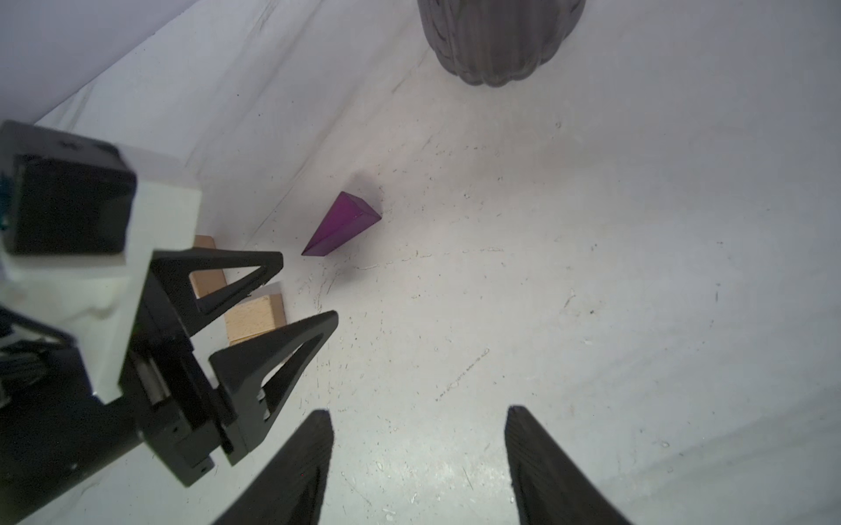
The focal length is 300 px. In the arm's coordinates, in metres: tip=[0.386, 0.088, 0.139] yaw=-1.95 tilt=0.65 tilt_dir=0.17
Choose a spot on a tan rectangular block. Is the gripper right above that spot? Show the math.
Tan rectangular block: at (258, 316)
Going straight down, the gripper lands at: (482, 348)
Error right in the picture ≈ -0.198 m
Error up in the picture ≈ 0.014 m
Picture right, in the arm's axes = (cos(yaw), sin(yaw)) = (cos(-1.95), sin(-1.95)) = (-0.370, -0.929)
Picture up, in the arm's axes = (-sin(yaw), cos(yaw)) = (0.929, -0.370)
Move = error right · picture right + error up · picture up = -0.198 · (-0.370, -0.929) + 0.014 · (0.929, -0.370) = (0.086, 0.179) m
Target = tip + move = (0.386, 0.088) + (0.086, 0.179) = (0.472, 0.267) m
Distance to move = √(0.086² + 0.179²) = 0.199 m
Lined up (within 0.02 m)? 0.199 ≥ 0.02, so no
